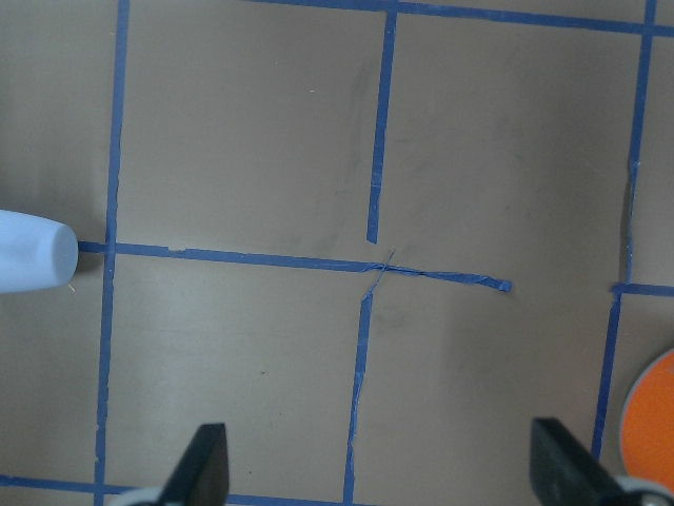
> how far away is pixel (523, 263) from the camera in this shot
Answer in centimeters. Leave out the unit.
46.0
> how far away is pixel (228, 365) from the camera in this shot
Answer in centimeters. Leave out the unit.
46.7
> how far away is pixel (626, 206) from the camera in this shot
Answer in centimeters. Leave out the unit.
45.6
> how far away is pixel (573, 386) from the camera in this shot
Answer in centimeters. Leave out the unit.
46.9
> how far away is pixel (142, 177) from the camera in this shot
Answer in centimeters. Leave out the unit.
45.3
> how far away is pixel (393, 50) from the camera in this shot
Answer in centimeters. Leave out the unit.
44.4
